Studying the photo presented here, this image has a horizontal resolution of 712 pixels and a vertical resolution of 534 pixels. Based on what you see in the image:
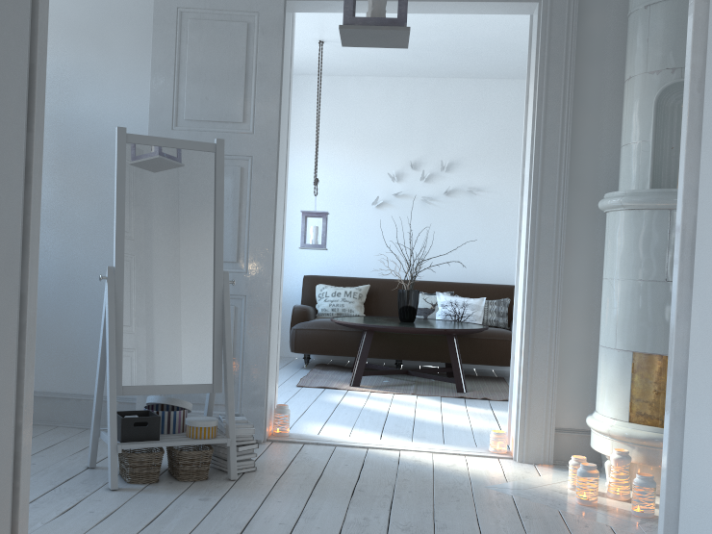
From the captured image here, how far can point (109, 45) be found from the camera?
4562 mm

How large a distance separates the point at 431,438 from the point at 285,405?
2.82ft

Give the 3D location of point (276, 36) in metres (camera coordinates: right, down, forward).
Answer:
(-0.41, -1.18, 4.39)

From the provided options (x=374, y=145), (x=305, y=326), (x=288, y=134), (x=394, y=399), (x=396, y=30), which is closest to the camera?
(x=396, y=30)

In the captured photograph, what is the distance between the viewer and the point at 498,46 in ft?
23.5

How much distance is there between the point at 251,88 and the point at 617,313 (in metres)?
2.11

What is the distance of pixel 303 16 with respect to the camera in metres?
6.49

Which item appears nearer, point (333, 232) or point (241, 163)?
point (241, 163)

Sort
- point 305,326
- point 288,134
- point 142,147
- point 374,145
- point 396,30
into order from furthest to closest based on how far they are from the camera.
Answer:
point 374,145 → point 305,326 → point 288,134 → point 142,147 → point 396,30

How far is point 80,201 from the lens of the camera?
4.57 metres

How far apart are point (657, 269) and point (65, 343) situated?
303cm

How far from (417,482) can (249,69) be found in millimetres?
2217

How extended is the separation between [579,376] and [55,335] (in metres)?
2.79

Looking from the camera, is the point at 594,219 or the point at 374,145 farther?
the point at 374,145

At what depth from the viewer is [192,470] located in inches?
141

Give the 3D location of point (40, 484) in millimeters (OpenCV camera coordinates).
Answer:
(-1280, 883, 3395)

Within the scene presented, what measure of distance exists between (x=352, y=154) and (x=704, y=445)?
716 cm

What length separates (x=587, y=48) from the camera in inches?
171

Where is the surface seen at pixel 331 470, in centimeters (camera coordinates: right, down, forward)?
(-11, 94, 391)

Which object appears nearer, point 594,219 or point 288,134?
point 594,219

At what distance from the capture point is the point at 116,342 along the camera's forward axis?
3.53 metres

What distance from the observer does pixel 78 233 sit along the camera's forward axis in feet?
15.0

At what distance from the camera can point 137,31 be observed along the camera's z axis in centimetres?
455
